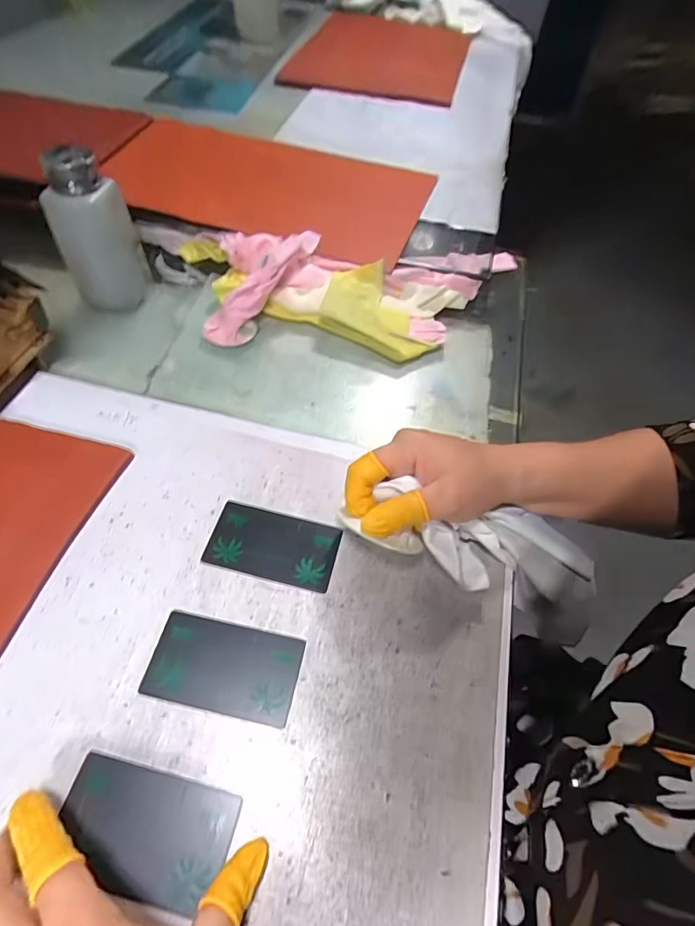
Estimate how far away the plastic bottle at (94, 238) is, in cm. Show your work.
Edge pixels: (59, 145), (126, 312)
Actual span ~ 15.8 cm
Apparent span = sqrt((126 - 59)**2 + (312 - 145)**2) = 180 px
Focal length ~ 470 px
Distance = focal length * actual span / apparent span = 470 * 15.8 / 180 = 41.3 cm
